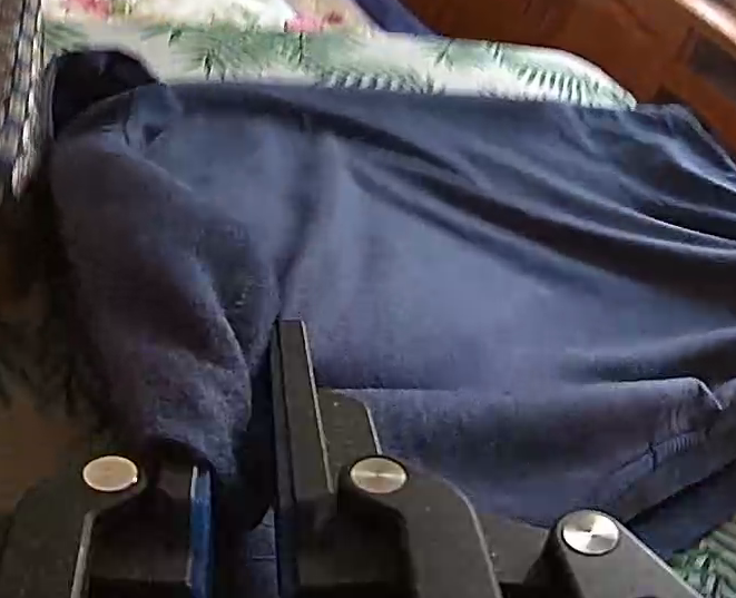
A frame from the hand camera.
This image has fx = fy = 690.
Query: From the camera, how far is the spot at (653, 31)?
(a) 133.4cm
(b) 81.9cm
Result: a
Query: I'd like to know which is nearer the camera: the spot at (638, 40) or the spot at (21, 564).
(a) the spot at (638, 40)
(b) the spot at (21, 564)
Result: b
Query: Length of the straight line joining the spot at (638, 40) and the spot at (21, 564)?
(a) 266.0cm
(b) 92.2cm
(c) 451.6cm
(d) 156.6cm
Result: d
